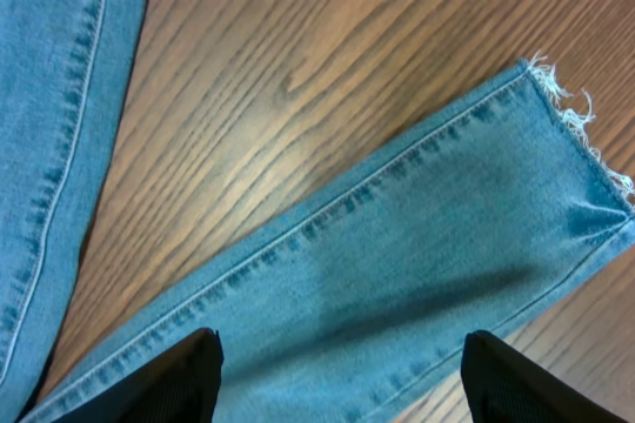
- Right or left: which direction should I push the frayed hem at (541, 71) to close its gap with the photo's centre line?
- Left.
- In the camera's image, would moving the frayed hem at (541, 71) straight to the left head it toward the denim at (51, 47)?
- Yes.
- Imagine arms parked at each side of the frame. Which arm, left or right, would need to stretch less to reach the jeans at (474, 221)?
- Right.
